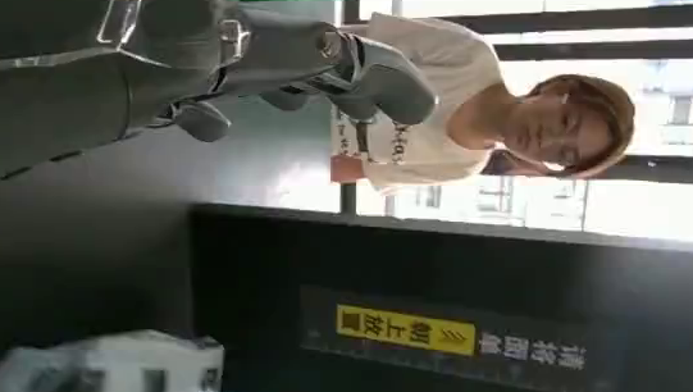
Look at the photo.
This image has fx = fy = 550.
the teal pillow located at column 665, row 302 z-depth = not visible
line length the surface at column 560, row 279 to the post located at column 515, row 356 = 5.6 centimetres
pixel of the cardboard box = not in the image
